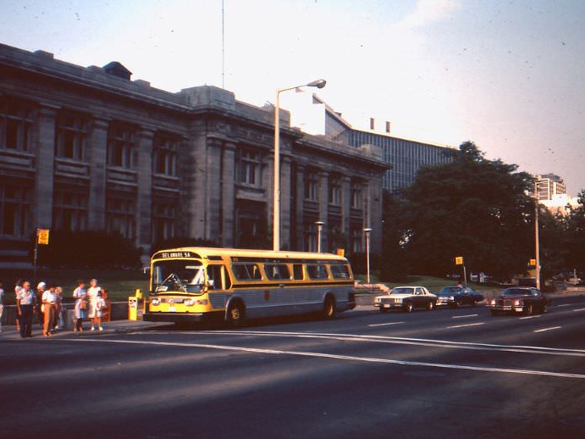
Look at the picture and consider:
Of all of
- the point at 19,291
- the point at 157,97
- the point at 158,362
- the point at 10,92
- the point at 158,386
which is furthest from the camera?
the point at 157,97

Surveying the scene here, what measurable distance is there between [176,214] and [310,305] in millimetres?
25506

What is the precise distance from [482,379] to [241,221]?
4526 centimetres

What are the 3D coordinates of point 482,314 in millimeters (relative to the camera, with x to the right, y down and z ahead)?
(9412, 4729, 34268)

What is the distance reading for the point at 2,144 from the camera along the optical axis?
40748mm

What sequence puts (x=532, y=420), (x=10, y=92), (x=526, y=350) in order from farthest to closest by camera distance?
(x=10, y=92) > (x=526, y=350) > (x=532, y=420)

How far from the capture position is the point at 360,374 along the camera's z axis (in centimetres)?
1264

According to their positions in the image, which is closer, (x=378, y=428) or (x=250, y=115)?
(x=378, y=428)

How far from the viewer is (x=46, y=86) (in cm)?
4301

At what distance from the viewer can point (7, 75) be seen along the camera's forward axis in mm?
40445

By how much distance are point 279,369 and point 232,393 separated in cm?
291

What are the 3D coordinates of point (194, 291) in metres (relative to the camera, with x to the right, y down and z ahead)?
(-3.42, 2.52, 23.81)

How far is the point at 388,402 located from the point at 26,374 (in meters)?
6.46

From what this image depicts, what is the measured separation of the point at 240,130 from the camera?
5576 centimetres

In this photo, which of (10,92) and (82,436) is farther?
(10,92)

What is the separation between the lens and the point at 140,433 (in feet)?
25.0

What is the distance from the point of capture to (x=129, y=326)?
2504cm

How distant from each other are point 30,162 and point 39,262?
703cm

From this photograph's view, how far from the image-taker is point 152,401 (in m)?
9.60

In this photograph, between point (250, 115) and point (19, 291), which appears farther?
point (250, 115)

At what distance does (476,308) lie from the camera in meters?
42.5

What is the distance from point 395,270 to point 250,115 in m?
20.8

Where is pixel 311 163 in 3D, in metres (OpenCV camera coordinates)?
(1.84, -5.58, 67.94)
